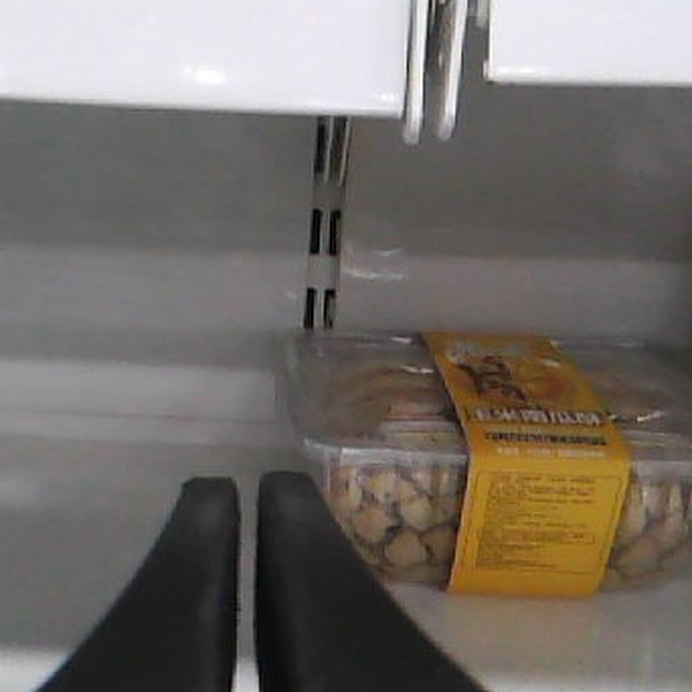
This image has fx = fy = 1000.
Q1. From the wrist camera view, how far is the yellow label near (551, 454) from the fingertips? Tell me briefly.
A1. I estimate 37 cm.

